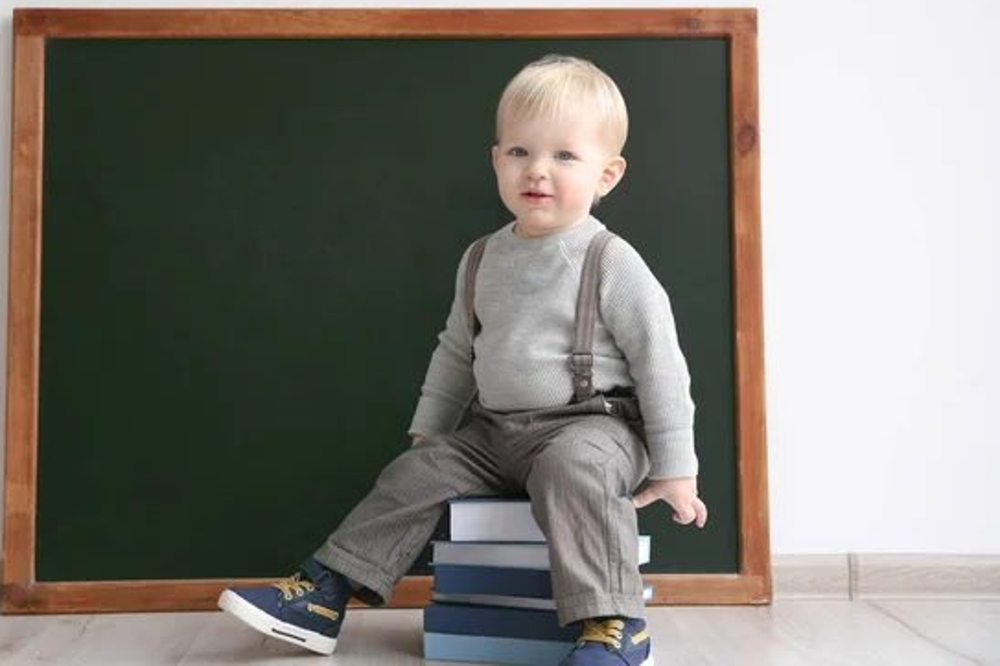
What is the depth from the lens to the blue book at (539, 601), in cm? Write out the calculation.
Opposite edges: (432, 600), (653, 590)
True size across the line of sight ≈ 28.9 cm
Size in the image = sqrt((653 - 432)^2 + (600 - 590)^2) = 221 px
Focal length ≈ 1050 px
Depth = focal length * true size / size in the image = 1050 * 28.9 / 221 = 137.3 cm
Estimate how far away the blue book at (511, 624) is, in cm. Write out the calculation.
Opposite edges: (423, 616), (578, 628)
True size across the line of sight ≈ 20.1 cm
Size in the image = sqrt((578 - 423)^2 + (628 - 616)^2) = 155 px
Depth = focal length * true size / size in the image = 1050 * 20.1 / 155 = 136.2 cm
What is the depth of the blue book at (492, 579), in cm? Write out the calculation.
Opposite edges: (433, 578), (551, 584)
True size across the line of sight ≈ 15.4 cm
Size in the image = sqrt((551 - 433)^2 + (584 - 578)^2) = 118 px
Depth = focal length * true size / size in the image = 1050 * 15.4 / 118 = 137.0 cm
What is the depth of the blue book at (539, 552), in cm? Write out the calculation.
Opposite edges: (432, 557), (649, 550)
True size across the line of sight ≈ 28.3 cm
Size in the image = sqrt((649 - 432)^2 + (557 - 550)^2) = 217 px
Depth = focal length * true size / size in the image = 1050 * 28.3 / 217 = 136.9 cm
